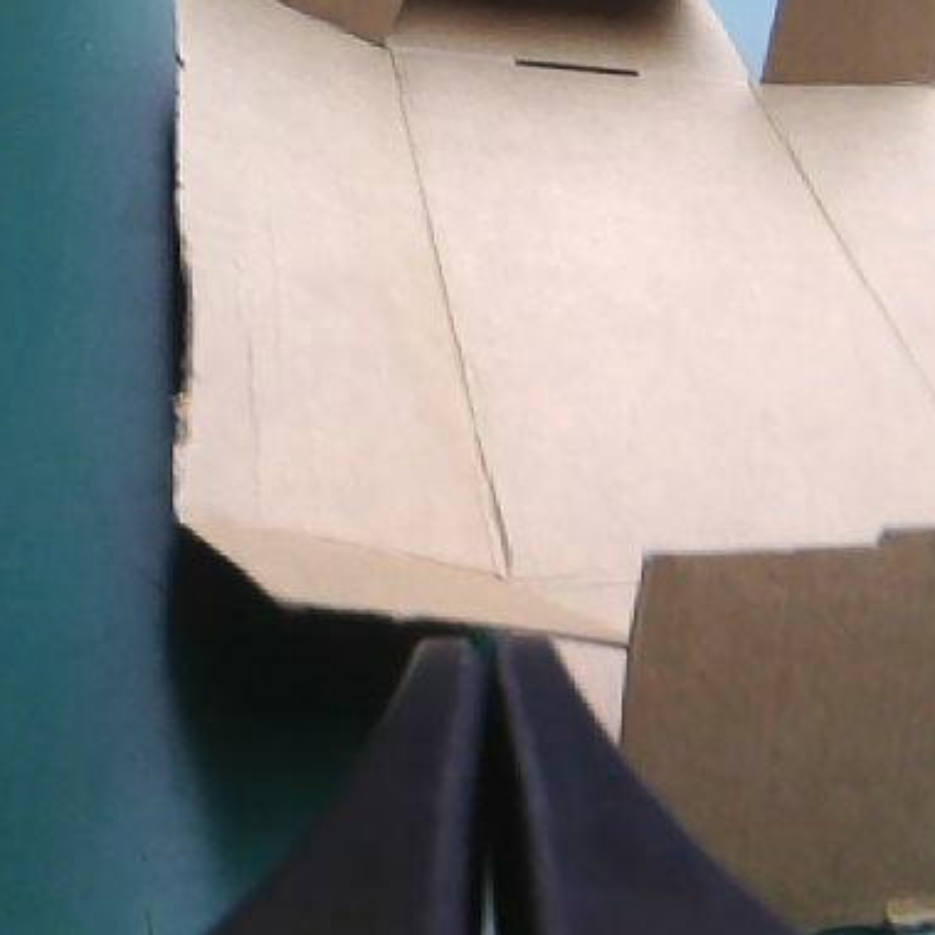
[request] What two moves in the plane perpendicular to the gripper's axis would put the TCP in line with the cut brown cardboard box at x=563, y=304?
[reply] Right 1.3 inches; down 2.0 inches.
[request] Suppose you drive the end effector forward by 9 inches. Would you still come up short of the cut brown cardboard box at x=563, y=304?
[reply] Yes.
